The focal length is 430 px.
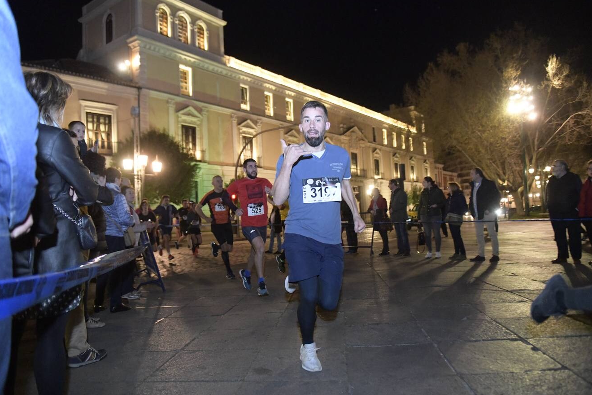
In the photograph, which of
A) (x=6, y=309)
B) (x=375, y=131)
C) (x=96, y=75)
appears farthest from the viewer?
(x=375, y=131)

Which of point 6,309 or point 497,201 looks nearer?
point 6,309

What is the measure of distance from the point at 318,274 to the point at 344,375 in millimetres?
727

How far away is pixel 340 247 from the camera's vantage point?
347 cm

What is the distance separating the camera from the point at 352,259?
10452 millimetres

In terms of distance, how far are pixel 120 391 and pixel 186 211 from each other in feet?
46.3

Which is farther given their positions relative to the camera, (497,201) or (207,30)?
(207,30)

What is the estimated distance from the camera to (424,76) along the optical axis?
88.5 ft

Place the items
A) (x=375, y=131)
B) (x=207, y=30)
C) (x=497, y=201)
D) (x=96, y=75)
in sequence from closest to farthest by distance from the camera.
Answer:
(x=497, y=201) < (x=96, y=75) < (x=207, y=30) < (x=375, y=131)

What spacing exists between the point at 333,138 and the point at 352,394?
48.1 metres

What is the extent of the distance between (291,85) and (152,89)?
16.4 meters

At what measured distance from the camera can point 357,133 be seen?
53726mm

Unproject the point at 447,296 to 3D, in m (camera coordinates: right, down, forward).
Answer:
(1.94, 1.26, 5.47)

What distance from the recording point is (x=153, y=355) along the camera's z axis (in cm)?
373

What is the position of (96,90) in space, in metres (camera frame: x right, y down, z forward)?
(-13.39, -7.15, 28.80)

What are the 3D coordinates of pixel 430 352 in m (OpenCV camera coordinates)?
(1.06, 1.23, 3.39)

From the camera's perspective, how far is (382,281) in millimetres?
6928

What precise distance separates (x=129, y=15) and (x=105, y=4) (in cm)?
370

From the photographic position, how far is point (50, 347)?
2.22m

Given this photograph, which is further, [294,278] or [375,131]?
[375,131]

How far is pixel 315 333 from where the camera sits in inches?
162

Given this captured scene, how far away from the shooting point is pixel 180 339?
4180 mm

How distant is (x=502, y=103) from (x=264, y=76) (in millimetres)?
22828
